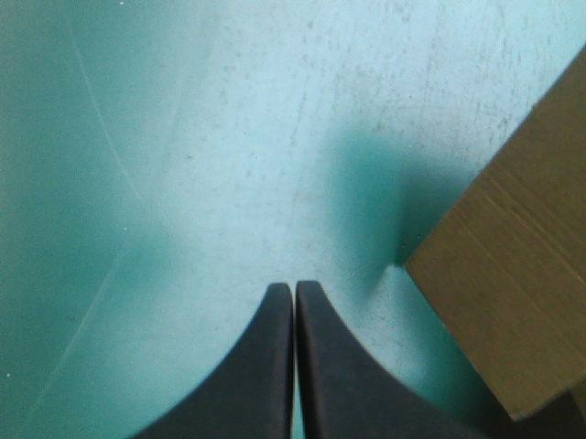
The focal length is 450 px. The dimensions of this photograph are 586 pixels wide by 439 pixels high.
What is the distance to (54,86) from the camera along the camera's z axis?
8.85 inches

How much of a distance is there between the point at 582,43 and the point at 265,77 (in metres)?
0.28

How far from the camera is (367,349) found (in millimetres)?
290

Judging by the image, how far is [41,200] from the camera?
0.22 meters

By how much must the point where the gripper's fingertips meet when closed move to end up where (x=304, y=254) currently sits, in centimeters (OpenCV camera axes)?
(0.8, 0.4, 15.4)

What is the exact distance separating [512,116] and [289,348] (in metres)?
0.31

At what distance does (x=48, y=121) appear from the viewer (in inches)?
8.79

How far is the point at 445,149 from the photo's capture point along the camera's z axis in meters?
0.32

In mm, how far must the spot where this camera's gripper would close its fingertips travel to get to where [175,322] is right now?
144

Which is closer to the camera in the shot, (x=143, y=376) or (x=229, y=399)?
(x=229, y=399)

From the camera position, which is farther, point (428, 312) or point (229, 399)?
point (428, 312)

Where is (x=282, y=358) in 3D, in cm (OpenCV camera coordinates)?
(-0.1, 2.9, 8.2)

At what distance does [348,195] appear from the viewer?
0.29m

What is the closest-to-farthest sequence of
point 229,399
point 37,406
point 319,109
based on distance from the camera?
1. point 229,399
2. point 37,406
3. point 319,109

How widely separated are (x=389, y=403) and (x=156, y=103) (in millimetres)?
213

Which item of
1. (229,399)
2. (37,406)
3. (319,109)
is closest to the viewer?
(229,399)

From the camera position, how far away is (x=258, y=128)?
0.27 meters

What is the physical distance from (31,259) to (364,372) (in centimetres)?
19.8

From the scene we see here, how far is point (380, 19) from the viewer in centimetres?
29.9

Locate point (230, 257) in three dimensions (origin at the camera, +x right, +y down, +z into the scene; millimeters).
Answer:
(-34, 34, 257)

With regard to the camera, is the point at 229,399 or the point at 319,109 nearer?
the point at 229,399

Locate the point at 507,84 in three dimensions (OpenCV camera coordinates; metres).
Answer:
(0.163, -0.084, 0.342)

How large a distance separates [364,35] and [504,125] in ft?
0.43

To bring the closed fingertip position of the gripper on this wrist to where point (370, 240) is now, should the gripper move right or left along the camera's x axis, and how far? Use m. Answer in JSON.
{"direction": "right", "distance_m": 0.051}

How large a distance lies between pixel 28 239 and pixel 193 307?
0.09 metres

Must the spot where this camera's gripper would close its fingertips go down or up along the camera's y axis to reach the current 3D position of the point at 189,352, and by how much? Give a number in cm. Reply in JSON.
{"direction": "down", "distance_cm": 5.3}

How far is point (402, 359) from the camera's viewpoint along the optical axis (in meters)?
0.30
